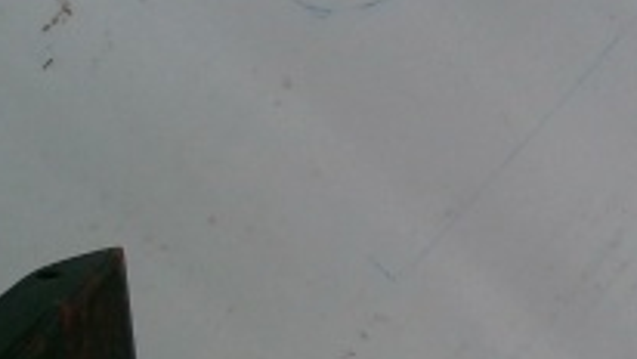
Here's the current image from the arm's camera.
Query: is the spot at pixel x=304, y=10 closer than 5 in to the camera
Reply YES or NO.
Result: NO
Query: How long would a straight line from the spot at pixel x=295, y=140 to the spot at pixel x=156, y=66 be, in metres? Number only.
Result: 0.054
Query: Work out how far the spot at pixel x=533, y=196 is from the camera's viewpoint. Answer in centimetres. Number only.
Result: 24.0
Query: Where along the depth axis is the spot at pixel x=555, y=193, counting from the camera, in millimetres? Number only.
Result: 240
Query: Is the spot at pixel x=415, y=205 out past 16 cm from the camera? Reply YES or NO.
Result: YES
